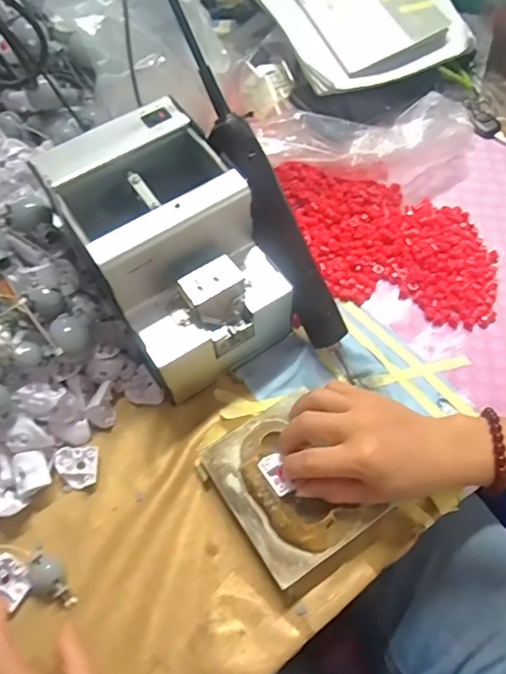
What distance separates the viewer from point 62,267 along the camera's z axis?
441 millimetres

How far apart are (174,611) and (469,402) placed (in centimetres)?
28.9

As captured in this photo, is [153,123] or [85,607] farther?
[153,123]

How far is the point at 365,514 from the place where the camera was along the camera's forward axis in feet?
1.251

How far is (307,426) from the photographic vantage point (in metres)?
0.375

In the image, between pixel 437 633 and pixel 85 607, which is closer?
pixel 85 607

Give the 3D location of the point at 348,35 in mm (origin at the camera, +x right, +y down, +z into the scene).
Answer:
(113, -355, 620)

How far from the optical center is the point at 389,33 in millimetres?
631

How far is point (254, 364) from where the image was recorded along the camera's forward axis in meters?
0.477

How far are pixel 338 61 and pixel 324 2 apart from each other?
0.269 ft

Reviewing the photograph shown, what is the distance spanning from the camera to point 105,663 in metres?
0.367

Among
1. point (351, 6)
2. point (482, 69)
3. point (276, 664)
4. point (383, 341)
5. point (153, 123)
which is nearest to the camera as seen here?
point (276, 664)

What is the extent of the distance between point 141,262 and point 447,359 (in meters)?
0.281

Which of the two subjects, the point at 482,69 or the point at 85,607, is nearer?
the point at 85,607

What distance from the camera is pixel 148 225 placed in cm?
37.4

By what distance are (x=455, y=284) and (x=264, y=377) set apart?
0.205m

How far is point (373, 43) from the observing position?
62.4 cm

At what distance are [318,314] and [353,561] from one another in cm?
19.5

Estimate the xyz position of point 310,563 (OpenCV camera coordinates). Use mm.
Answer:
(41, 161, 373)

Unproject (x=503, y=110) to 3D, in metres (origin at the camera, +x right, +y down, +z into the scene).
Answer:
(0.312, -0.282, 0.656)

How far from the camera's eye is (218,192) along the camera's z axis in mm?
385

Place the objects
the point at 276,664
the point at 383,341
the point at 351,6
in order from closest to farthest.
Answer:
the point at 276,664 < the point at 383,341 < the point at 351,6

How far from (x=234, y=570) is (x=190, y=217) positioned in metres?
0.263
